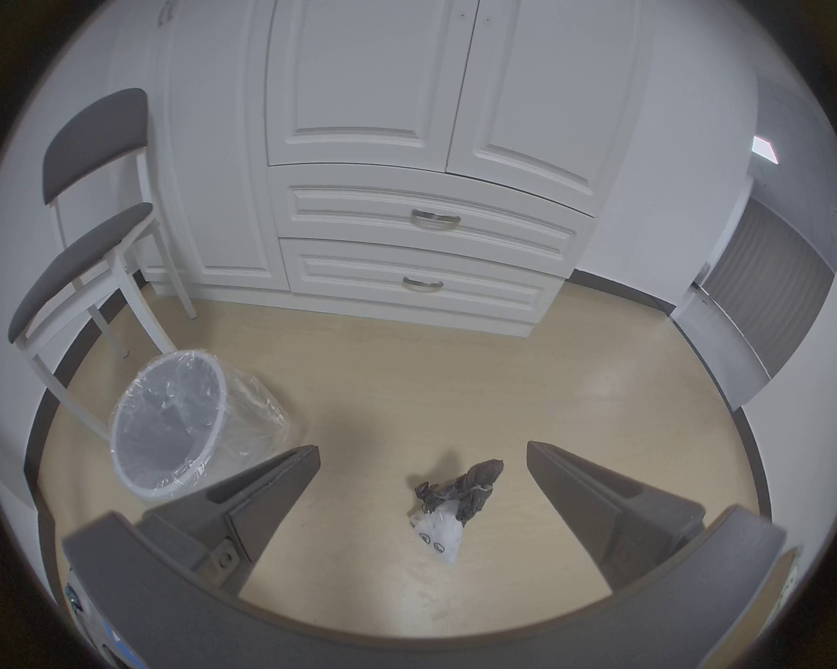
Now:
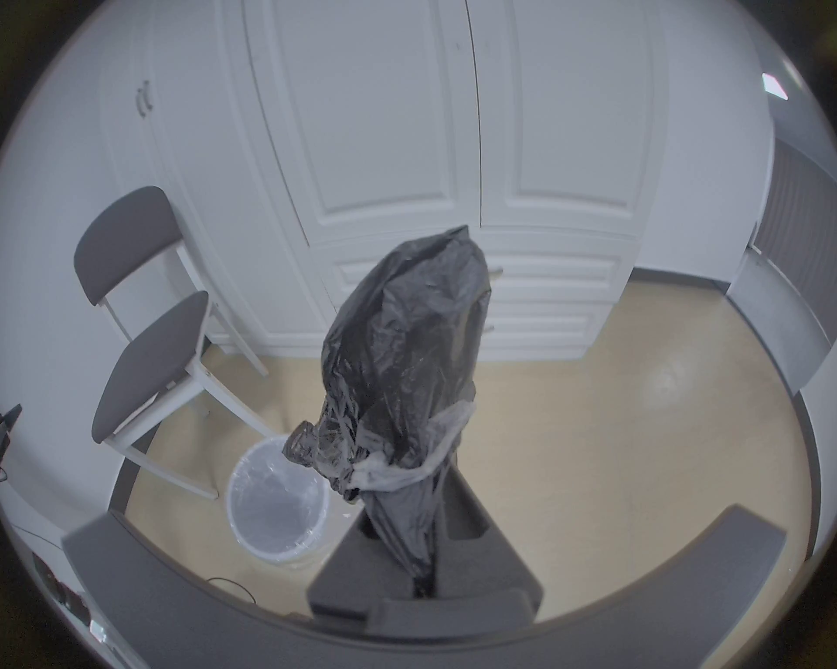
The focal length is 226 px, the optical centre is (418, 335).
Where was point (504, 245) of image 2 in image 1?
[465, 195]
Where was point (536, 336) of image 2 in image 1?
[484, 304]
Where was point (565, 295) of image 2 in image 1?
[518, 262]
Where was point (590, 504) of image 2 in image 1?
[533, 480]
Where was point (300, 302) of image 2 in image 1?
[244, 231]
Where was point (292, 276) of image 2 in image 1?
[243, 199]
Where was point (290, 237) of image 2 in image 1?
[253, 153]
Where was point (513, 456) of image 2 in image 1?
[451, 421]
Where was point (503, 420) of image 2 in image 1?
[443, 384]
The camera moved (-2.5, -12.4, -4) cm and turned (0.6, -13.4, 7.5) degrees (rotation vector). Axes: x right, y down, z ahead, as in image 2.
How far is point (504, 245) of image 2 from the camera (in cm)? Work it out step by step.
Same point in image 1: (465, 195)
Lens distortion: too large to triangulate
Estimated depth ≈ 44.9 cm
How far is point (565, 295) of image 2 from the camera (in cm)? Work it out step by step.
Same point in image 1: (518, 262)
Lens distortion: too large to triangulate
Estimated depth ≈ 51.4 cm
